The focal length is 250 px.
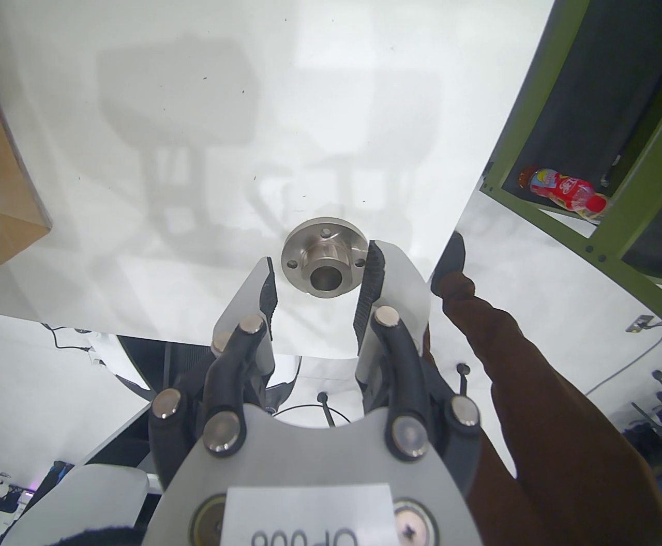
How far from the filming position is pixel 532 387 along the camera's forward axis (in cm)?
47.1

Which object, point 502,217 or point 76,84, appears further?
point 502,217

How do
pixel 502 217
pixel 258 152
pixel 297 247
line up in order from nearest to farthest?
pixel 258 152 < pixel 297 247 < pixel 502 217

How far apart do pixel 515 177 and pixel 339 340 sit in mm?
673

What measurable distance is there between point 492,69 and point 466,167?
4.3cm

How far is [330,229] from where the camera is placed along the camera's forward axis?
14.2 centimetres

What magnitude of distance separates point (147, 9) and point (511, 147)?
0.722 m

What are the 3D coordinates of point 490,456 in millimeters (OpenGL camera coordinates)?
(311, -344, -418)

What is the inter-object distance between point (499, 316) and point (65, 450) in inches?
108.52

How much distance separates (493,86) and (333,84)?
7.2 cm

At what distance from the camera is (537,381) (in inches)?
18.52

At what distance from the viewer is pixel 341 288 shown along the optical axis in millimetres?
149

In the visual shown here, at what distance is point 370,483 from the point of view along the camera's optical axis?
0.049 metres

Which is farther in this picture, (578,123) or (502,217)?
(502,217)

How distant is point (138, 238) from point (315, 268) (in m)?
0.113

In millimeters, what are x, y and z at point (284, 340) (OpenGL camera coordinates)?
(-30, -62, -208)

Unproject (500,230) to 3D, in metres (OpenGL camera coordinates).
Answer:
(0.623, 0.124, -0.820)

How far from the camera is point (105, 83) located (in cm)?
10.5

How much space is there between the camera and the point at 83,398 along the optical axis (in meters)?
1.345

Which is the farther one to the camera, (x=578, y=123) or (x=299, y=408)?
(x=299, y=408)

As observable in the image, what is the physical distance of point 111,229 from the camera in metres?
0.149

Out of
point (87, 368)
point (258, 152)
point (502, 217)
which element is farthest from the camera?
point (87, 368)

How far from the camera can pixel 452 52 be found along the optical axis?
9.7cm
